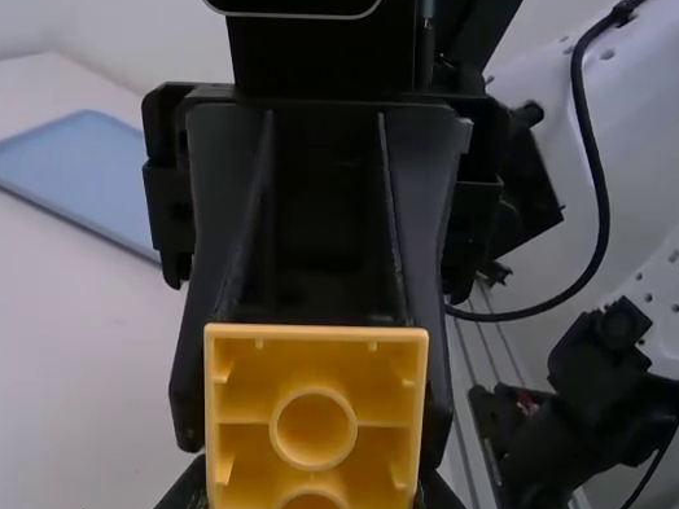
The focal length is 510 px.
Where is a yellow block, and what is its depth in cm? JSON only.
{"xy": [315, 469], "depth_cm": 7.5}
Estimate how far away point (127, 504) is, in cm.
30.0
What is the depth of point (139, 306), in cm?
44.3
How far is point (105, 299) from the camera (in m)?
0.428
